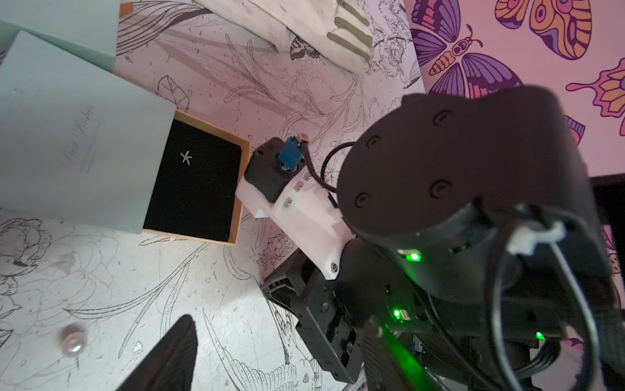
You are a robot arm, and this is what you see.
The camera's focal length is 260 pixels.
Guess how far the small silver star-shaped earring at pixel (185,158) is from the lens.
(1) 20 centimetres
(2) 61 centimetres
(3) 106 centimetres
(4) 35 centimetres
1
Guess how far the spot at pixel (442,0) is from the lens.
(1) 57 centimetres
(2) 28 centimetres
1
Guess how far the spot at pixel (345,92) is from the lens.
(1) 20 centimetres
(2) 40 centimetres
2
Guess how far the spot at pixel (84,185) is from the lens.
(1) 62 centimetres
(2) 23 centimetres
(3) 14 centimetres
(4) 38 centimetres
3
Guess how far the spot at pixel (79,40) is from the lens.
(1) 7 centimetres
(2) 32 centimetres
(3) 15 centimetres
3
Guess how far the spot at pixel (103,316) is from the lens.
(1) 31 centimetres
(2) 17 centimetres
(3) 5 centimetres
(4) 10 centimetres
2
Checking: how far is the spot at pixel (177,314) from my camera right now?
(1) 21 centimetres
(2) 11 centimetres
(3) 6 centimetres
1
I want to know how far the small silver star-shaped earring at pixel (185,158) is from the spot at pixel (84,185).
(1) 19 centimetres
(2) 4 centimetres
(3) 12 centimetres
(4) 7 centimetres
4
